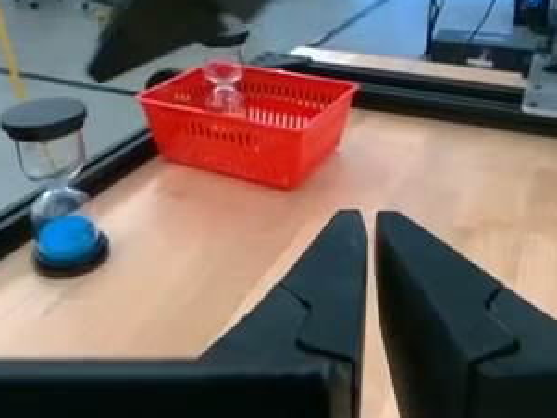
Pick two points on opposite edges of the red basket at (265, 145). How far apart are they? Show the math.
Real size ≈ 15.8 cm
Edge pixels: (143, 106), (338, 139)
Size in the image = √((338 - 143)² + (139 - 106)²) = 198 px
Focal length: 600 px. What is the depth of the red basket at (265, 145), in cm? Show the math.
Depth = focal length · real size / size in the image = 600 · 15.8 / 198 = 47.9 cm
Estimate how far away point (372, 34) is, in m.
3.527
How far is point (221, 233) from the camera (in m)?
0.402
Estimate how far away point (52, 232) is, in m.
0.360
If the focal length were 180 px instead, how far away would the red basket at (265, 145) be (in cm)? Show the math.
Depth = focal length · real size / size in the image = 180 · 15.8 / 198 = 14.4 cm
